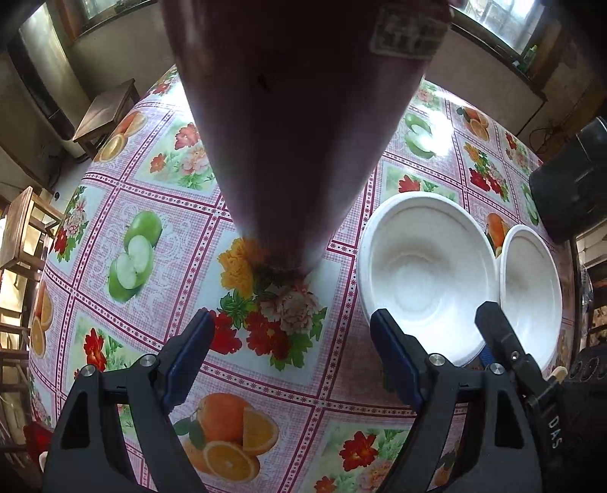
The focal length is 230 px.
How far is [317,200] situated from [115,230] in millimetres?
207

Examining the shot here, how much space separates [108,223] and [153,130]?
0.124m

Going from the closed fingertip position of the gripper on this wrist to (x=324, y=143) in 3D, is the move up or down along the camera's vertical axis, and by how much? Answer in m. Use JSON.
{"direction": "up", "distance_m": 0.059}

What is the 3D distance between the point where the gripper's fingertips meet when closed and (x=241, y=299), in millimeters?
54

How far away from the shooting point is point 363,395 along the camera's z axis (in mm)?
148

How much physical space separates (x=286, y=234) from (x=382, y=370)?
0.136m

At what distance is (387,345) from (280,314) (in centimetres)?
9.3

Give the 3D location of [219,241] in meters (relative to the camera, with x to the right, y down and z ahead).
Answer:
(-0.058, -0.006, 0.183)

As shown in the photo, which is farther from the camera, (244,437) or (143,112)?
(143,112)

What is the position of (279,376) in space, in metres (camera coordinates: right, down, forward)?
(-0.009, 0.092, 0.152)

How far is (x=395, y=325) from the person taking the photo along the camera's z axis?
92 mm

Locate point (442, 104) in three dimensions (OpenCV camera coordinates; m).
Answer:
(0.246, -0.235, 0.269)

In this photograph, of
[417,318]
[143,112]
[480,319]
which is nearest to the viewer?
[480,319]

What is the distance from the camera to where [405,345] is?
3.11 inches

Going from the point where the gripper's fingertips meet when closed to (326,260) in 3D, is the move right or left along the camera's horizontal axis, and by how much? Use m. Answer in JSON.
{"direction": "right", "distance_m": 0.027}

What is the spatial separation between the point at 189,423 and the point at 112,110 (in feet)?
3.671

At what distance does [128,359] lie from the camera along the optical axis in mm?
145

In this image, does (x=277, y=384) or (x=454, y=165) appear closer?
(x=277, y=384)

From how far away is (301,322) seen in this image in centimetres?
16.6

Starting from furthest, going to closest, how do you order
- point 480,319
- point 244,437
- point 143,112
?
point 143,112
point 244,437
point 480,319

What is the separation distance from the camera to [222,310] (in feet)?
0.544

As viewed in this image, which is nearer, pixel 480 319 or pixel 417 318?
pixel 480 319

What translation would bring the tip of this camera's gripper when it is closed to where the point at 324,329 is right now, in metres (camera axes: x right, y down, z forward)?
(0.024, 0.025, 0.034)

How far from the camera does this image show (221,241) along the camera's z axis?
0.600 ft

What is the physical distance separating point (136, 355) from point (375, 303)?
0.187 metres

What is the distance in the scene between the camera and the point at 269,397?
0.146 m

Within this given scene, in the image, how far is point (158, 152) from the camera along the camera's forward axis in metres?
0.209
